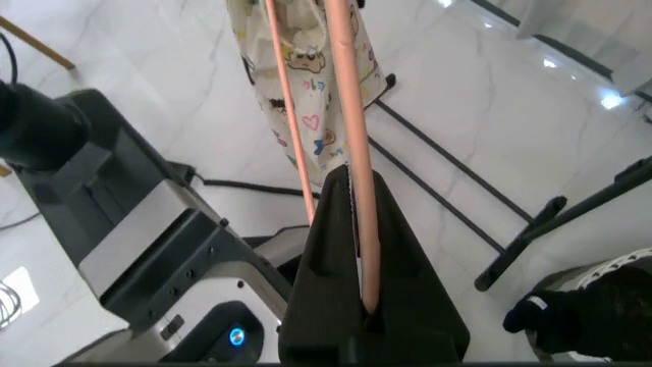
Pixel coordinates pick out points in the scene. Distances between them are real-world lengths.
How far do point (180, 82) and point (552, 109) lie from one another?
4.821 ft

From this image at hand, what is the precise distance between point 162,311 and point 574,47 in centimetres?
155.8

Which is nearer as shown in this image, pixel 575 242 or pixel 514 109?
pixel 575 242

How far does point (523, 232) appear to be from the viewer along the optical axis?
100.8 centimetres

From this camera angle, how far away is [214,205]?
1178 millimetres

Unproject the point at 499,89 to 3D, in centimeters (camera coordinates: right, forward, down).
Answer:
(67.3, 123.6, -35.8)

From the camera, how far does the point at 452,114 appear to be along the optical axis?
3.992 ft

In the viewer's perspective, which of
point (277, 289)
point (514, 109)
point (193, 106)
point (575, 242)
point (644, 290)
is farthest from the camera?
point (193, 106)

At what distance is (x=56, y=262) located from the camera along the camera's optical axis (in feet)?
3.72

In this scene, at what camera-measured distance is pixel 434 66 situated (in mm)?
1311

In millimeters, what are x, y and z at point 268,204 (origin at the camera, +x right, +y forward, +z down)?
(-186, 1155, 72)

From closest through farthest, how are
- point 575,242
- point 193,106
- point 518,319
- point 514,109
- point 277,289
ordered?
point 277,289, point 518,319, point 575,242, point 514,109, point 193,106

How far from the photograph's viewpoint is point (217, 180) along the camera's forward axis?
1.21 metres

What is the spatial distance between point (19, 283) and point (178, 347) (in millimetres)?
1235

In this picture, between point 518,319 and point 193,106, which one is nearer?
point 518,319

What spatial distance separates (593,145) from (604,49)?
358mm

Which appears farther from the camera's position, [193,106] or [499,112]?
[193,106]

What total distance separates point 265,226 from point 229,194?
0.19m

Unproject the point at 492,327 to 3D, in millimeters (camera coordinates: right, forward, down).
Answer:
(489, 933, 412)

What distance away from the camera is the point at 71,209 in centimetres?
39.1

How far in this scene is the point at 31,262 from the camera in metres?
1.15

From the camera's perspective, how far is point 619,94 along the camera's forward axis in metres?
1.15

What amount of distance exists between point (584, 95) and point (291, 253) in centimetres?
120.4
